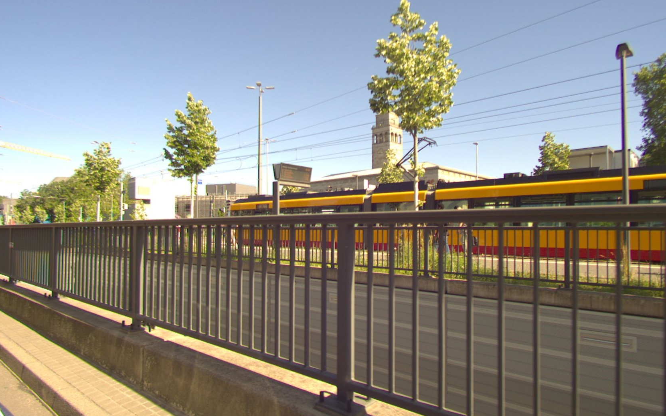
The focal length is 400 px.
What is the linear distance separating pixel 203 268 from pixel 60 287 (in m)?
12.0

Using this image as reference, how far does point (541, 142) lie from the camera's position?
2205 cm

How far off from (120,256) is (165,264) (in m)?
11.3

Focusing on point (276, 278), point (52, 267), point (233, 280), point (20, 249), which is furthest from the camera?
point (233, 280)

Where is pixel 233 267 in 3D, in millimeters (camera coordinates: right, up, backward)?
(-2948, -1734, -11737)

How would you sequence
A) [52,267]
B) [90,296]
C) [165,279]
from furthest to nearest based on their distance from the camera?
[90,296], [165,279], [52,267]

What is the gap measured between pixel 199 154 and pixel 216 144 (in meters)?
0.84

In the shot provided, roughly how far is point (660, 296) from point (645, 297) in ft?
3.16

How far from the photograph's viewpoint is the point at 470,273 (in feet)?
27.0

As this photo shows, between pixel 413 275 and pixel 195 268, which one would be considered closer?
pixel 413 275

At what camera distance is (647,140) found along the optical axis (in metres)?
43.9

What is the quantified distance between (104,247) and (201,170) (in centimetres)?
1263

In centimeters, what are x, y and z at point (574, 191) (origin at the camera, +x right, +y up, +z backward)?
(863, 56, -1465)

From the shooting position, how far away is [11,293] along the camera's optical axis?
19.2ft

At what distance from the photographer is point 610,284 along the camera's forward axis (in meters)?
7.60

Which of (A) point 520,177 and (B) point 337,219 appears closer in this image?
(B) point 337,219

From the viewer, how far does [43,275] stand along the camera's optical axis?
551 centimetres

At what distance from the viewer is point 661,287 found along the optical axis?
692 centimetres

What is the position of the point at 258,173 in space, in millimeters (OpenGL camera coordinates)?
(-7026, 3149, -37565)

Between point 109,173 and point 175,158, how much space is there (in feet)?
29.1

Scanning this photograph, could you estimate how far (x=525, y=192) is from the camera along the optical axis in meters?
15.6

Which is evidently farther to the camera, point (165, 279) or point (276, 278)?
point (165, 279)

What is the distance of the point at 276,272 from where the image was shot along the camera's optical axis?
10.5 m
